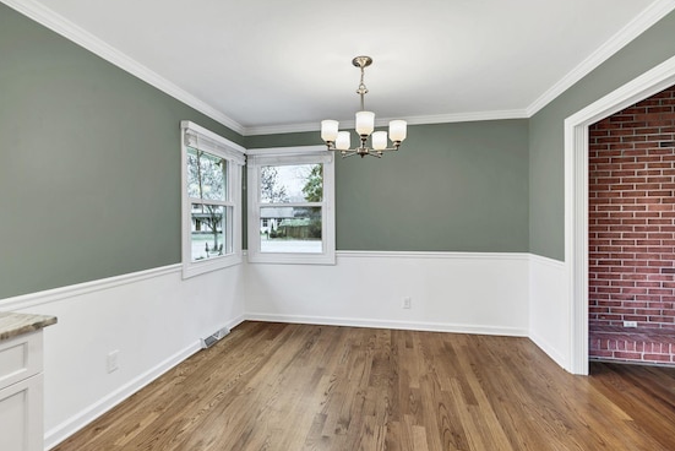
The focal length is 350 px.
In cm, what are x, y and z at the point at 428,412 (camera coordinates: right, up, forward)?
(59, -123, 233)

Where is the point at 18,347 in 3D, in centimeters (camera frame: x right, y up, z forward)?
(-115, -44, 125)

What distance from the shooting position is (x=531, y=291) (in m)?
3.82

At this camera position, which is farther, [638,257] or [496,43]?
[638,257]

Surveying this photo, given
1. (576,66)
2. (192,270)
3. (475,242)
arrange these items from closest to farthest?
(576,66) → (192,270) → (475,242)

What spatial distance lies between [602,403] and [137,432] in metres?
3.03

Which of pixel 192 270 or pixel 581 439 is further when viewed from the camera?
pixel 192 270

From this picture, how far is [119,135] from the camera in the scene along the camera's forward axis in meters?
2.46

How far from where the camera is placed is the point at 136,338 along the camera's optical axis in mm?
2602

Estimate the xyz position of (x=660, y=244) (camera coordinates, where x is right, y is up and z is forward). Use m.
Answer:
(2.98, -0.17, 3.30)

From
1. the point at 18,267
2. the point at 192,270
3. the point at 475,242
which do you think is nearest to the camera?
the point at 18,267

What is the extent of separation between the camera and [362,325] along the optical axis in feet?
13.7

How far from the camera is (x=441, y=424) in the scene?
2188mm

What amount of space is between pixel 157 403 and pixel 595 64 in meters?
3.93

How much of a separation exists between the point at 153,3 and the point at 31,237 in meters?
1.42

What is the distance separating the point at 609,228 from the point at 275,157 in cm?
360

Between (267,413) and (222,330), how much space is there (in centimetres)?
171

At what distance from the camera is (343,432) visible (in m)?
2.11

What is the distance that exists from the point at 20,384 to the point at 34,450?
0.95 ft

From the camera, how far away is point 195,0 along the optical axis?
6.05 feet

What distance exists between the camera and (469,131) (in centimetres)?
395

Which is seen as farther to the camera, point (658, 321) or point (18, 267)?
point (658, 321)

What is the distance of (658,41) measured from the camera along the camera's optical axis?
2.00 m
